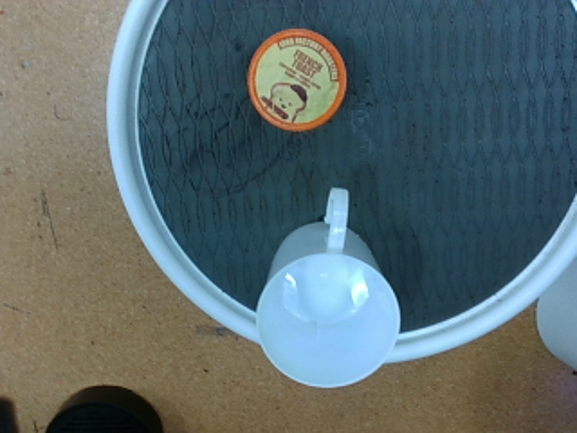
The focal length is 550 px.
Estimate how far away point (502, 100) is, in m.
0.326
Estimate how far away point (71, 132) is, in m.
0.511
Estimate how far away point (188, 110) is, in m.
0.330
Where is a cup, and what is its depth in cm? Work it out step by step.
Position in the image: (329, 316)
Edge pixels: (288, 235), (356, 381)
Apparent span = √((356 − 288)² + (381 − 235)²) = 161 px
Actual span ≈ 9.6 cm
Depth = focal length × actual span ÷ apparent span = 550 × 9.6 ÷ 161 = 32.8 cm
